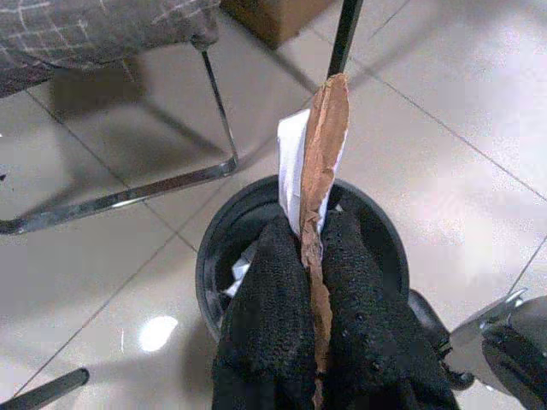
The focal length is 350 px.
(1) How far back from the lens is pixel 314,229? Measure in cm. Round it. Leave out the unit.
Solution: 8
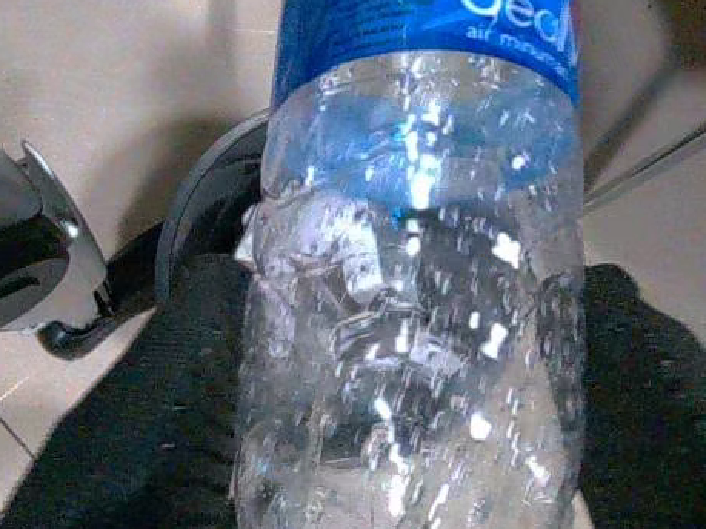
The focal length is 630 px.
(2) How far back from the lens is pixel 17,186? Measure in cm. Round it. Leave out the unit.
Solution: 30
